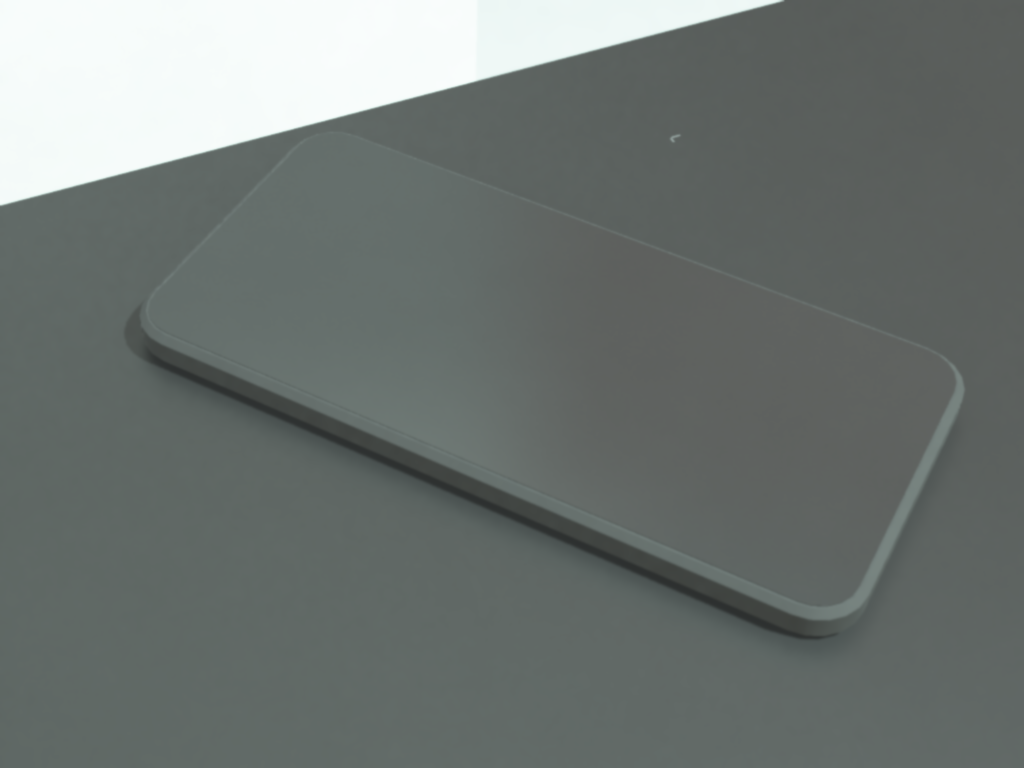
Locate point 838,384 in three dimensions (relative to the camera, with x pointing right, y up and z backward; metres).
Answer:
(0.067, 0.000, -0.360)

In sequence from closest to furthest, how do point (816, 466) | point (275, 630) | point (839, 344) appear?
point (275, 630) < point (816, 466) < point (839, 344)

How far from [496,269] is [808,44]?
0.411ft

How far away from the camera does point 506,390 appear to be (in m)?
0.355

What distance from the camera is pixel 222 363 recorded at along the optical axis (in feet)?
1.177

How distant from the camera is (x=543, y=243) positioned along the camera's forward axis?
38.6 centimetres

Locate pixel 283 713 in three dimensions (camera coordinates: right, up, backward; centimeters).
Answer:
(-4.0, -5.8, -31.1)

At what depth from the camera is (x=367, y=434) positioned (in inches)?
13.74

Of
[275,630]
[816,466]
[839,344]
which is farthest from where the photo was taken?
[839,344]

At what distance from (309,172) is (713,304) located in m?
0.097

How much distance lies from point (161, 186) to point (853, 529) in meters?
0.179

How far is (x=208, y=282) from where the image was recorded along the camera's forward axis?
1.226 ft

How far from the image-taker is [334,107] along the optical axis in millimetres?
895

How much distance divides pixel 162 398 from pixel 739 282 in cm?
12.5

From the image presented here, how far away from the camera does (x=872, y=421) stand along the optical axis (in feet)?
1.158

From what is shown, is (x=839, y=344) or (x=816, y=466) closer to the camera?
(x=816, y=466)

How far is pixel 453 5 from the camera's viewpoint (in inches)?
34.79

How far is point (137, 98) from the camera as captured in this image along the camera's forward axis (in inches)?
33.00

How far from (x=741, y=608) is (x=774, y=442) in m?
0.038

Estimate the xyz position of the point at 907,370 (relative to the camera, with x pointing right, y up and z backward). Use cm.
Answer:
(8.2, 0.3, -36.3)

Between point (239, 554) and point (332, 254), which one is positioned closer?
point (239, 554)

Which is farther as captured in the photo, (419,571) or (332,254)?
(332,254)

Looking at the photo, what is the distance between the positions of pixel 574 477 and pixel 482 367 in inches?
1.34
